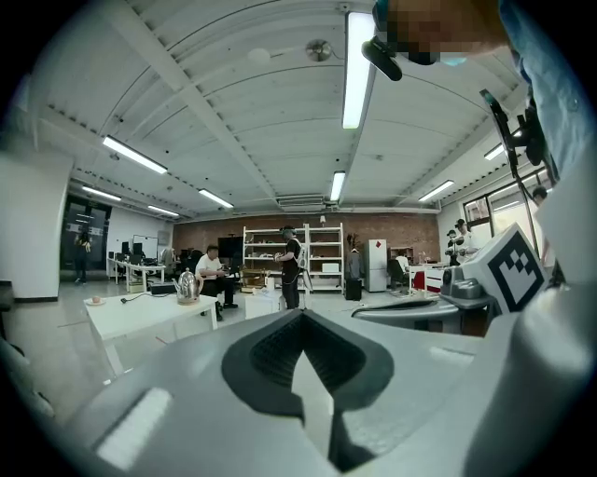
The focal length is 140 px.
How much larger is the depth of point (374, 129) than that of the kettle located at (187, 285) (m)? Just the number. 0.9
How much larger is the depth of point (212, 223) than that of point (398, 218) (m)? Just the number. 0.7
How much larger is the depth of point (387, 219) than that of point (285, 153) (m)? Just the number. 2.0
